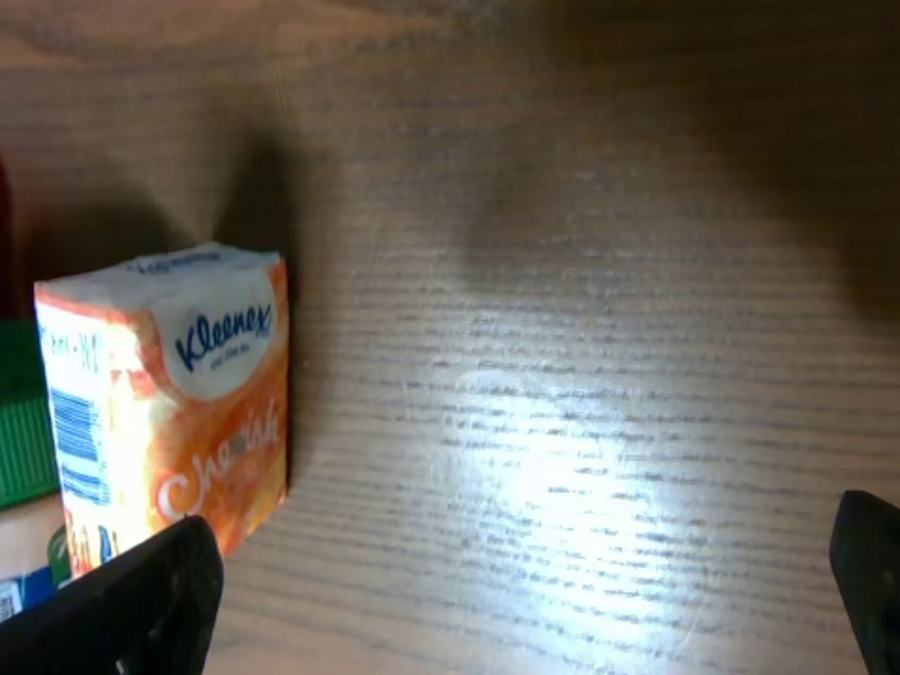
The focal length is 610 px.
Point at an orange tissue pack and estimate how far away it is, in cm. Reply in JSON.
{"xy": [166, 326], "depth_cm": 11.7}
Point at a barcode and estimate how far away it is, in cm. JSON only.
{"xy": [74, 410], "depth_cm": 11.8}
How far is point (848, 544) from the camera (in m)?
0.09
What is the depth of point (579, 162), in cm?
13.1
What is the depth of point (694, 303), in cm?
13.4
